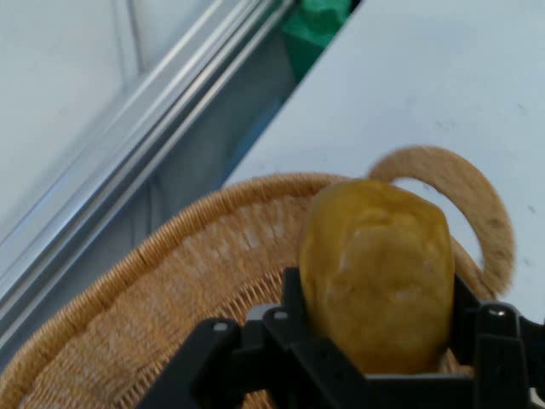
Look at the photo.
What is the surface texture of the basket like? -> It has a woven texture, like wicker.
Looking at this photo, would you say the potato at pixel (378, 273) is nearer to the camera than the point at (180, 100)? -> Yes.
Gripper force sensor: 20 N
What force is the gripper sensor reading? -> 20 N
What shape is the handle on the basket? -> The handle is a curved loop.
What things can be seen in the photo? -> Yellow-brown potato-like object, woven basket, black gripper, white surface, metal rail, green object
